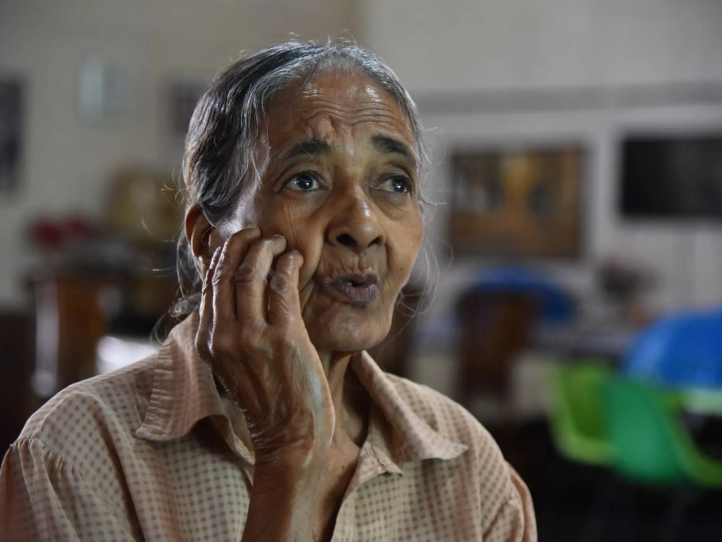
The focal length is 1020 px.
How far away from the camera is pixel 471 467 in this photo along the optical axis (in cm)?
131

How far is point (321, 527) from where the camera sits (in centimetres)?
121

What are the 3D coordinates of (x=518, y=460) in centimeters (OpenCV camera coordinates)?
(92, 111, 595)

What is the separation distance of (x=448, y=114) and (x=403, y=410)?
7.57 meters

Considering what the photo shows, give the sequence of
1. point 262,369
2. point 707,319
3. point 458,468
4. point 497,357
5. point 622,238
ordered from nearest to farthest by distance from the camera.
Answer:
point 262,369, point 458,468, point 707,319, point 497,357, point 622,238

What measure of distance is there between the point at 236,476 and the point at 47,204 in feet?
18.4

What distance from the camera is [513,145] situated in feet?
27.7

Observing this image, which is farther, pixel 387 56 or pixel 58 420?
pixel 387 56

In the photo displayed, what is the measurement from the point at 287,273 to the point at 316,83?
0.86 ft

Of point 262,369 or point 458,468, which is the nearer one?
point 262,369

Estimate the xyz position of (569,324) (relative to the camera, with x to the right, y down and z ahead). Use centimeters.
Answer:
(136, 35, 661)

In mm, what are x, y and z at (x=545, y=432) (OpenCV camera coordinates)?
(1098, 962, 6047)

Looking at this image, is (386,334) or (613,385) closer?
(386,334)

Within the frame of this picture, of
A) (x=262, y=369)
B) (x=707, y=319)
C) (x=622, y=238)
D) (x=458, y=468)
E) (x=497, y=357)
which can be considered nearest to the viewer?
(x=262, y=369)

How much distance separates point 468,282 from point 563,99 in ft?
5.47

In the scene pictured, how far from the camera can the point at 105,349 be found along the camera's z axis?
3.26 meters

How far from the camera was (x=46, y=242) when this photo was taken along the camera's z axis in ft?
19.6

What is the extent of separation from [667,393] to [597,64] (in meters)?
4.31

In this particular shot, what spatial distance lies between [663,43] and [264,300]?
7356mm

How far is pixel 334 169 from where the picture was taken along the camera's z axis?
1212 millimetres

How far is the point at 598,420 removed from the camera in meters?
4.77

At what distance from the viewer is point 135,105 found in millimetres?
6984

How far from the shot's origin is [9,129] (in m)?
6.20
